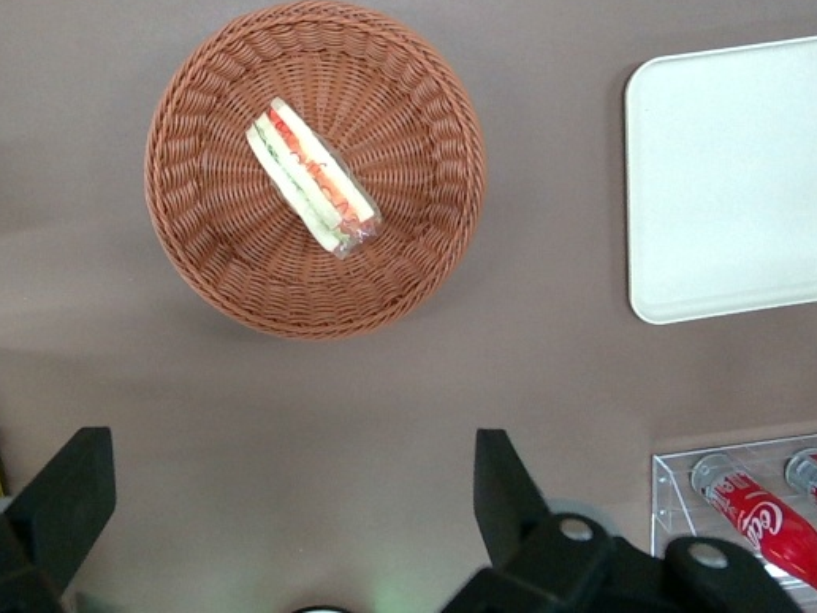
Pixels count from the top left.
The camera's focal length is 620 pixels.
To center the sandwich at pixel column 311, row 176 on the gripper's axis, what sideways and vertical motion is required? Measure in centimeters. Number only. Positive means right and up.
(-1.3, 4.9)
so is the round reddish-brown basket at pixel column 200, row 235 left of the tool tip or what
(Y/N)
Y
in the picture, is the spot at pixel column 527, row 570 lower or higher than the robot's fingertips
lower
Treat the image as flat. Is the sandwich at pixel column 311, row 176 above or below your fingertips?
above
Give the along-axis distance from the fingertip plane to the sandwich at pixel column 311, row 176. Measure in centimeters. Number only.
33.7
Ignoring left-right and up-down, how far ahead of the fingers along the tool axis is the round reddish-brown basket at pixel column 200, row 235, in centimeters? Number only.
40.3
